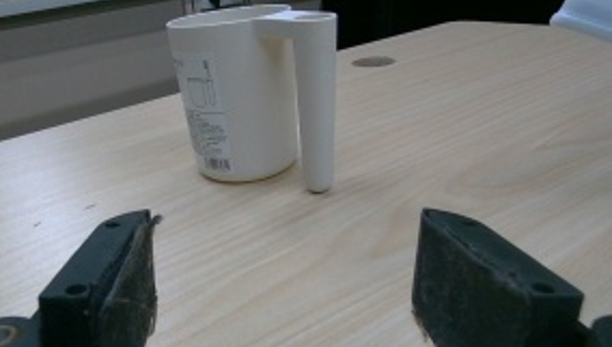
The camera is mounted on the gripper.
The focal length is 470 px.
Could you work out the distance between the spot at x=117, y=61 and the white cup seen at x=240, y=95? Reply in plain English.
distance from the spot at x=117, y=61 to the white cup seen at x=240, y=95 is roughly 1.484 metres
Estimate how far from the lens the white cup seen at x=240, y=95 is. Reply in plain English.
In camera coordinates, the white cup seen at x=240, y=95 has a depth of 0.268 metres.
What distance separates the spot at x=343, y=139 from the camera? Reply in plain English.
The camera sees the spot at x=343, y=139 at a depth of 0.355 metres.
